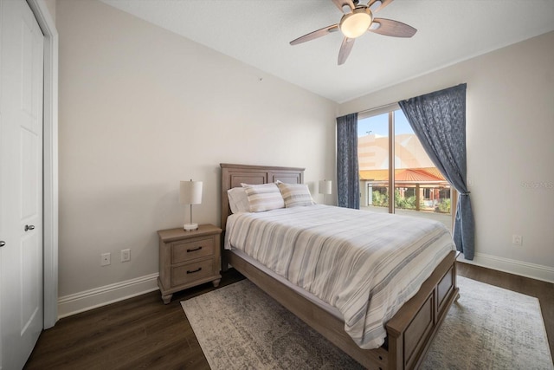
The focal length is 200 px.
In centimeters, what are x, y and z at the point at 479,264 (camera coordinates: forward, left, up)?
(270, -276, -109)

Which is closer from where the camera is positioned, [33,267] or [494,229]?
[33,267]

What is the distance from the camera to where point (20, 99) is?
118cm

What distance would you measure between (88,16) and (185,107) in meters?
1.05

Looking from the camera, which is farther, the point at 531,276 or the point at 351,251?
the point at 531,276

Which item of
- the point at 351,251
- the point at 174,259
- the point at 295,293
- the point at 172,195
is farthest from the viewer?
the point at 172,195

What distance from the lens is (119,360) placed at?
127 centimetres

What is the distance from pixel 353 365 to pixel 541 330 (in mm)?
1570

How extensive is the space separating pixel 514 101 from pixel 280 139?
302 centimetres

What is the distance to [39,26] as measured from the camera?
144cm

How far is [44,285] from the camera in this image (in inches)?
60.2

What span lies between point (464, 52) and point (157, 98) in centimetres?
390

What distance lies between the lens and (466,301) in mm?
1894

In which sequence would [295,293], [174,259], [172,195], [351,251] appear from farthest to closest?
1. [172,195]
2. [174,259]
3. [295,293]
4. [351,251]

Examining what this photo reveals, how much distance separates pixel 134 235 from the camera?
79.4 inches

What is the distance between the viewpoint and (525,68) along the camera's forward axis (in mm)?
2367

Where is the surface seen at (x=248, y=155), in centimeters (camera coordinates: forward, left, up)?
(293, 43, 44)

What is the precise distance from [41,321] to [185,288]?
3.25 feet

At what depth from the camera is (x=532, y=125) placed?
2.33 meters

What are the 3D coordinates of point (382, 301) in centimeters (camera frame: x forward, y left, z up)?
(100, -53, -59)

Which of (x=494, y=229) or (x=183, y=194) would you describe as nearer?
(x=183, y=194)

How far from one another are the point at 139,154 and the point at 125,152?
0.11 meters

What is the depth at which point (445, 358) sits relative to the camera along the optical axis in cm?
128
